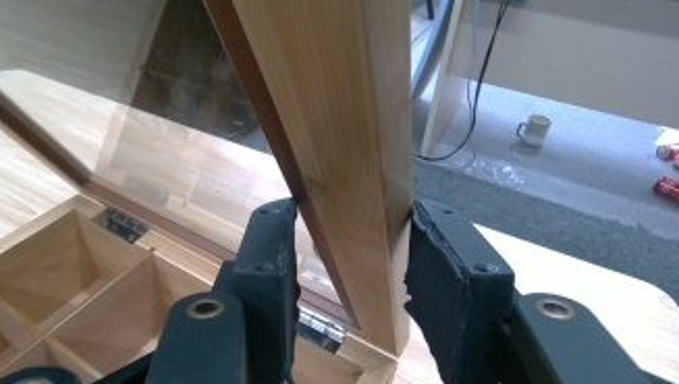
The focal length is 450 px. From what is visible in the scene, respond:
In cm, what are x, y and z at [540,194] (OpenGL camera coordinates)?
(69.7, -0.9, -160.2)

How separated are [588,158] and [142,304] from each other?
191.7 centimetres

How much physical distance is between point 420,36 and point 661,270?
191.0cm

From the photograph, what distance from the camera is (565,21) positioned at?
1.316 metres

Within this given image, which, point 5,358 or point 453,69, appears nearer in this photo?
point 5,358

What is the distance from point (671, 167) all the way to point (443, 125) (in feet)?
2.970

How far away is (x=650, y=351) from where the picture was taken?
0.315m

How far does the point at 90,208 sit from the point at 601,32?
1424 millimetres

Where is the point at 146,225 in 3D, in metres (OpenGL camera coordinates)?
(-0.117, -0.020, -0.266)

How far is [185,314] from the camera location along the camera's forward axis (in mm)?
66

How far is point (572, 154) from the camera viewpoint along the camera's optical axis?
1.831 m

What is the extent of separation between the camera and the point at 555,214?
1516mm

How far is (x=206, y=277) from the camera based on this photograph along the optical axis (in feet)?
0.786

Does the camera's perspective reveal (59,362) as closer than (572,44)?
Yes

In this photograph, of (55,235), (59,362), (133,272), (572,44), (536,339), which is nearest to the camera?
(536,339)

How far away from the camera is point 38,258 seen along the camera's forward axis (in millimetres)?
263

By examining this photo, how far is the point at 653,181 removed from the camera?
1723 mm

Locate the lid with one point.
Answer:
[324,73]
